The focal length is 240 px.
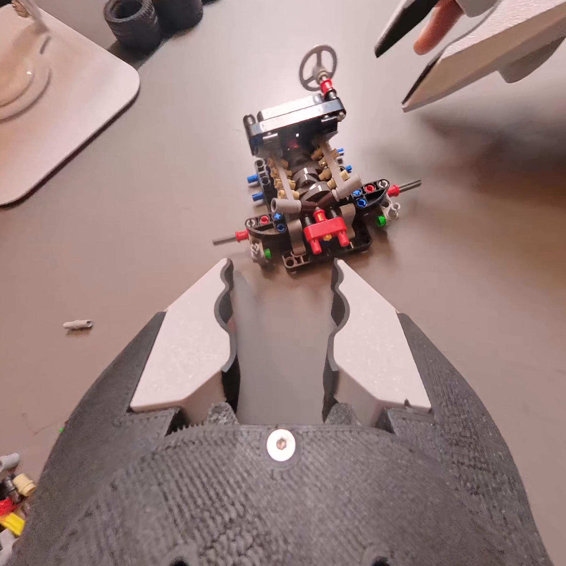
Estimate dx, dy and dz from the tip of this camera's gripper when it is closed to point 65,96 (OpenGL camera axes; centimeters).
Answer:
(-19.4, 15.2, -5.9)

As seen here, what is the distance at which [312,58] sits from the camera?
20.2 cm

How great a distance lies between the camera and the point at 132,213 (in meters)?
0.18

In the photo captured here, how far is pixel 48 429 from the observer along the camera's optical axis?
144 millimetres

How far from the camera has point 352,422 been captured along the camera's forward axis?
2.28 inches

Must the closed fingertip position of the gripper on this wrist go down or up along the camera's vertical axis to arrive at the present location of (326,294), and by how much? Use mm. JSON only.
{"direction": "down", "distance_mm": 22}

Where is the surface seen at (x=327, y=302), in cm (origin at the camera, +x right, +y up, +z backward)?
(2.8, -1.2, -15.0)

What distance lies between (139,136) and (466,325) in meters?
0.28

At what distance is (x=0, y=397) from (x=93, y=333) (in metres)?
0.07

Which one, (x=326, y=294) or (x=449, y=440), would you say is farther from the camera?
(x=326, y=294)

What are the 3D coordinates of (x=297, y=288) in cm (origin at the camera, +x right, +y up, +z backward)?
(0.9, -0.4, -15.4)

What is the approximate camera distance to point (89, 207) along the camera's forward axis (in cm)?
18.4

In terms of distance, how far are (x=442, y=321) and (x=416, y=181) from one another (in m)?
0.09

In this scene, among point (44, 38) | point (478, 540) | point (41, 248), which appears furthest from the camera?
point (44, 38)

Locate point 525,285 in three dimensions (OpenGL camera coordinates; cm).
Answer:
(14.5, -0.2, -14.1)

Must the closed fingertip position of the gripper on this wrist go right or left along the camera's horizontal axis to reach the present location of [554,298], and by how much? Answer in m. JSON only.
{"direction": "right", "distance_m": 0.158}

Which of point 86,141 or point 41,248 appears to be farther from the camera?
point 86,141

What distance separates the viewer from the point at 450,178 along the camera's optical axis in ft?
0.54

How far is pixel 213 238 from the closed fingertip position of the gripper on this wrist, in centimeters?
5.4

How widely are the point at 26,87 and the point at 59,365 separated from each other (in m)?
0.25

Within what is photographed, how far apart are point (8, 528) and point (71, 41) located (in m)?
0.39

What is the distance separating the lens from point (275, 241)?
14.9 cm

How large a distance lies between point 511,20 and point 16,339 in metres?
0.32

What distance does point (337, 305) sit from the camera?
10.5cm

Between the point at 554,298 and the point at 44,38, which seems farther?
the point at 44,38

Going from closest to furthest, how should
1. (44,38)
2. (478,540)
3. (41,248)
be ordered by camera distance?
(478,540) → (41,248) → (44,38)

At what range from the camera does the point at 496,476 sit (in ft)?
0.16
